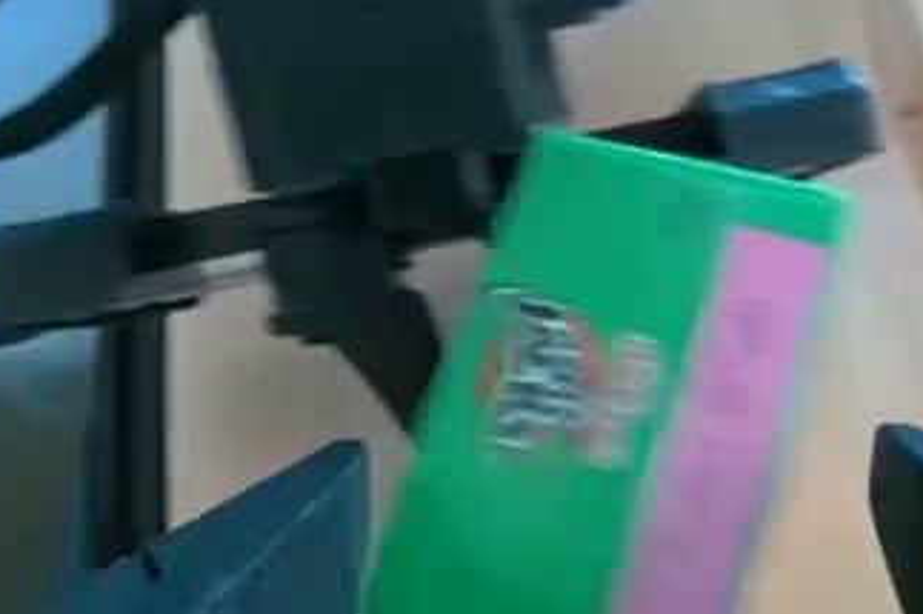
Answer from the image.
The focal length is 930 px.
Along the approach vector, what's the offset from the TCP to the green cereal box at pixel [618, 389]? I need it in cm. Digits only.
0.9
